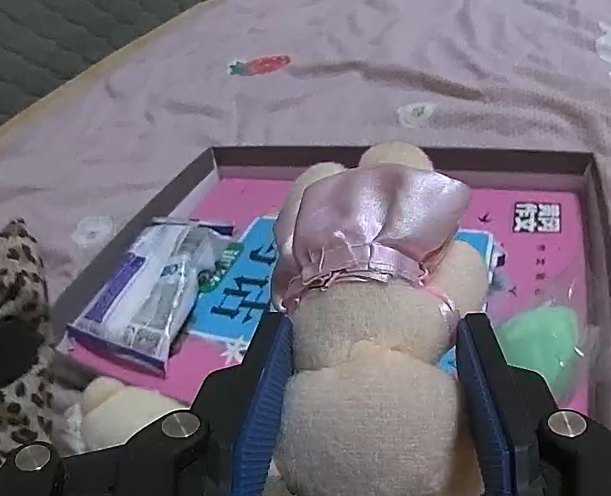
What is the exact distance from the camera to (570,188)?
1.033ft

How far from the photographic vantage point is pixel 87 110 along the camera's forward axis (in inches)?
23.26

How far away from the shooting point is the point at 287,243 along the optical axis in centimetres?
14.3

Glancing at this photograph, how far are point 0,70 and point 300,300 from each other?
2.423 ft

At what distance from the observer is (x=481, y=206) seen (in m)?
0.33

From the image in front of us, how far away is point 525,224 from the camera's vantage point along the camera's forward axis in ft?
1.00

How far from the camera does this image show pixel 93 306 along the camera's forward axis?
293 millimetres

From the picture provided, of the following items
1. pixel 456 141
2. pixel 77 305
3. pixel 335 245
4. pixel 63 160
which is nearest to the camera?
pixel 335 245

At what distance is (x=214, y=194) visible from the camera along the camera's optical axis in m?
0.41

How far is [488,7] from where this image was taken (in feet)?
1.92

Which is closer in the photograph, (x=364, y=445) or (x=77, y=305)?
(x=364, y=445)

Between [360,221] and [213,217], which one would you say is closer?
[360,221]

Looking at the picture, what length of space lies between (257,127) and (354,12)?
0.29 m

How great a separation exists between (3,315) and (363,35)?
1.776ft

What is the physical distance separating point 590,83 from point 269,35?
433 millimetres

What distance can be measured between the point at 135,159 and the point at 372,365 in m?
0.42

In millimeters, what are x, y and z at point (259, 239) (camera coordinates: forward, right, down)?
(354, -32, -6)

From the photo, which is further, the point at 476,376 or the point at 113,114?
the point at 113,114

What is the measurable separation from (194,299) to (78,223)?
0.18 metres

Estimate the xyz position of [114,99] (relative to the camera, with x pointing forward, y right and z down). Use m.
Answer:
(0.599, -0.246, -0.180)

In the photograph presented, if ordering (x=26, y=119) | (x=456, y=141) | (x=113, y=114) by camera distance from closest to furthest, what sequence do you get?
(x=456, y=141)
(x=113, y=114)
(x=26, y=119)

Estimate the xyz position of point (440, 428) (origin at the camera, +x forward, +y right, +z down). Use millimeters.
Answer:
(100, 27, 38)

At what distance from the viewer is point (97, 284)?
321mm
